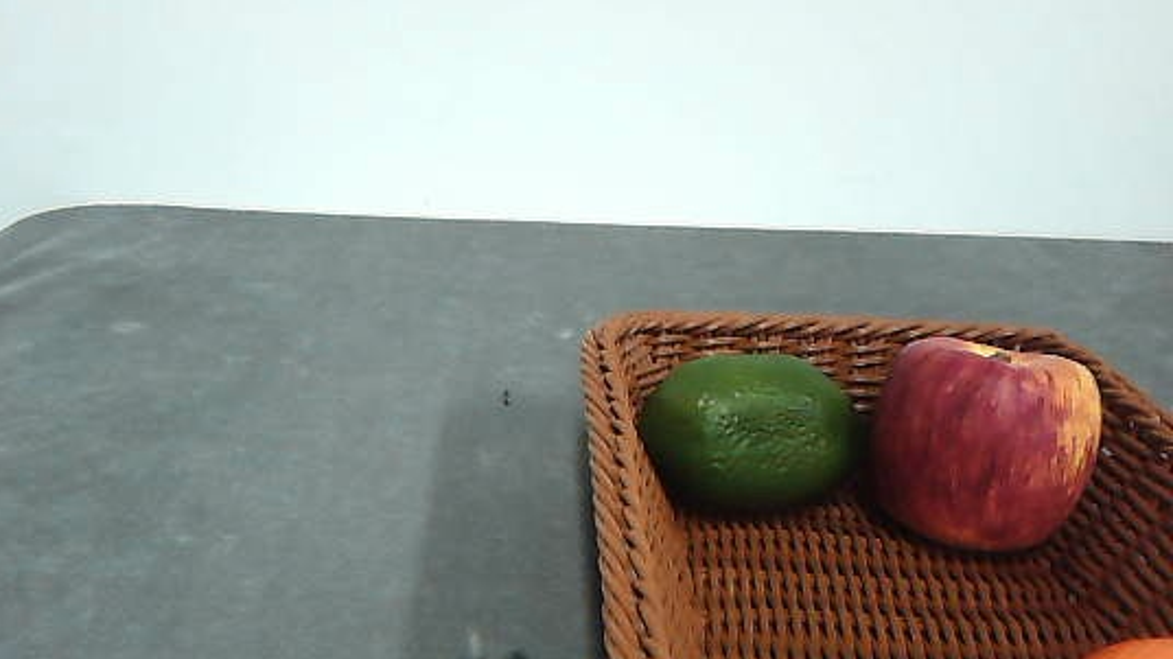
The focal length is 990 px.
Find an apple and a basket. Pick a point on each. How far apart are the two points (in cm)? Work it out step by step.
Apple: pixel (985, 434), depth ~ 32.2 cm
Basket: pixel (727, 609), depth ~ 32.6 cm
Gap across the image ~ 10.0 cm
Depth gap = 32.6 - 32.2 = 0.4 cm
Total distance = sqrt(gap across the image**2 + depth gap**2) = sqrt(10.0**2 + 0.4**2) = 10.0 cm
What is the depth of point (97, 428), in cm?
44.6
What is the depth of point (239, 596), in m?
0.344
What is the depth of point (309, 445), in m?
0.437
